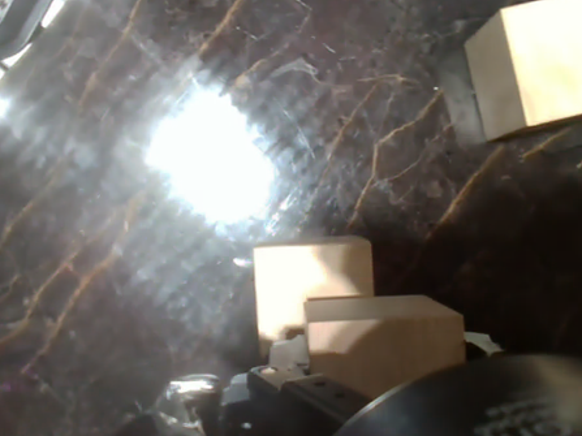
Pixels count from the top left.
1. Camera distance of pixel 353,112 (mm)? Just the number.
298
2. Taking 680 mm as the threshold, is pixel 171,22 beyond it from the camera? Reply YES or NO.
NO.
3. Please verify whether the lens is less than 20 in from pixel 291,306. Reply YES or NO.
YES.
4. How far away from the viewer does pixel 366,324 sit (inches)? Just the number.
6.8
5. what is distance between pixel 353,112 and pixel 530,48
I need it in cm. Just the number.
8.5
